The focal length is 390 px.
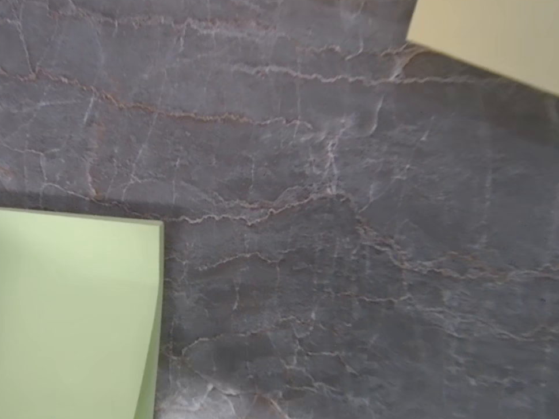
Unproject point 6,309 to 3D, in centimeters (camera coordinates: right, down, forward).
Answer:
(-10.0, 3.4, 12.6)

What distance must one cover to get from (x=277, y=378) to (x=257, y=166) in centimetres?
7.0

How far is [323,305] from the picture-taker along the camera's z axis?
13.9cm

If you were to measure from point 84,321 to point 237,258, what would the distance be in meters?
0.059

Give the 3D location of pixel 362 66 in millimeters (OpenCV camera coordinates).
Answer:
(28, -47, 146)

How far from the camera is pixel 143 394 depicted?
5.03 inches

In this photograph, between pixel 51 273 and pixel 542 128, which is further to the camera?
pixel 542 128

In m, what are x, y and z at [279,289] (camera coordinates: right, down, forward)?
(-0.001, 0.026, 0.138)

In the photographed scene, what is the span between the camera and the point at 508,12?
14.9 centimetres

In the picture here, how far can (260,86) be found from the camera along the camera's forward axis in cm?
14.3

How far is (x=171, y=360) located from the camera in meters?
0.132

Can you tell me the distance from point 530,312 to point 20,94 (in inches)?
7.65

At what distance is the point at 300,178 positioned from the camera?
141 mm

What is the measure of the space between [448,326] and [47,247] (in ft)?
0.465

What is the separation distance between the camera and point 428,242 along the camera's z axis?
0.143 meters

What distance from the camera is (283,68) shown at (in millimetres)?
144

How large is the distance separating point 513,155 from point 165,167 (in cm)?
11.9

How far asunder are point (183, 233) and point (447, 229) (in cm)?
9.0

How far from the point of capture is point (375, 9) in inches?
5.83
